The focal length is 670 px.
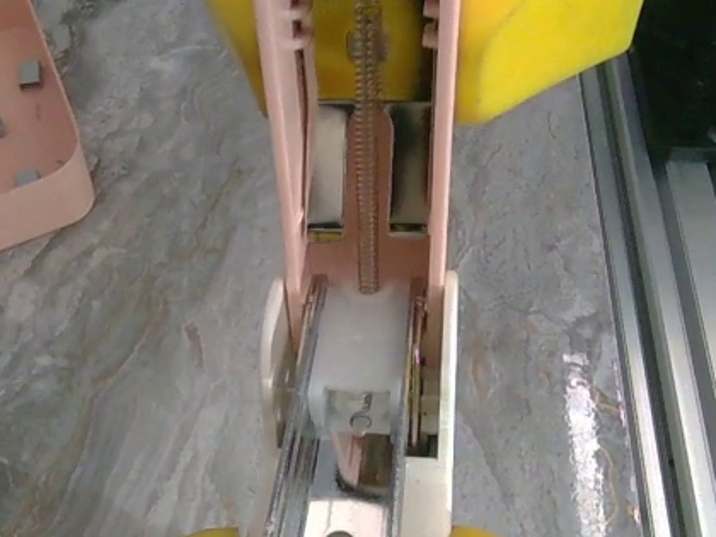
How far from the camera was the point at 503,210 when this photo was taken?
35.2 centimetres

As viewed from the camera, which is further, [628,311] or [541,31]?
[628,311]

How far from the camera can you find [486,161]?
369mm

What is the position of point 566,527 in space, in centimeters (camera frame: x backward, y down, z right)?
(-26.7, 10.5, 8.5)

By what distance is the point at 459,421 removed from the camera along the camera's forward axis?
0.291 m

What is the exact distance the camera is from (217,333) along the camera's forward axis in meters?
0.313

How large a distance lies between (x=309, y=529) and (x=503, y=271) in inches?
10.68

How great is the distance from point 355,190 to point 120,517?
234 millimetres

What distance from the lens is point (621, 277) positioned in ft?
1.088

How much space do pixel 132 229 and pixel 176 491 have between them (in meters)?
0.141

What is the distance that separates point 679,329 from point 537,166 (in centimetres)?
11.2

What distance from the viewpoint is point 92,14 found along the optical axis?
0.434 m

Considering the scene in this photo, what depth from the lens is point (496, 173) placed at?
365mm

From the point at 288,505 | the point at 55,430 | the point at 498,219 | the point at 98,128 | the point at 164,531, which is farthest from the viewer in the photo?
the point at 98,128

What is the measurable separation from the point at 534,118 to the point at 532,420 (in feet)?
0.584

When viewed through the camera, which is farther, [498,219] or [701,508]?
[498,219]

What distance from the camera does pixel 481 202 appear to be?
0.355 meters

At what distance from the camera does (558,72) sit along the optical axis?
9.1 cm

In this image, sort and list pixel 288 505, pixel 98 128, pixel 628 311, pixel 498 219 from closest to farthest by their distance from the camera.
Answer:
pixel 288 505 < pixel 628 311 < pixel 498 219 < pixel 98 128

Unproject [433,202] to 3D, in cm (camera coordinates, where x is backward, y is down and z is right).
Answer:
(-8.4, -0.8, 0.9)

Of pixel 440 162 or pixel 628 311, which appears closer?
pixel 440 162

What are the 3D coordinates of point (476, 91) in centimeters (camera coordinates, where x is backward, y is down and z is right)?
(-8.3, -2.1, 1.4)

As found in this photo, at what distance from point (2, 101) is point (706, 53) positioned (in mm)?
402
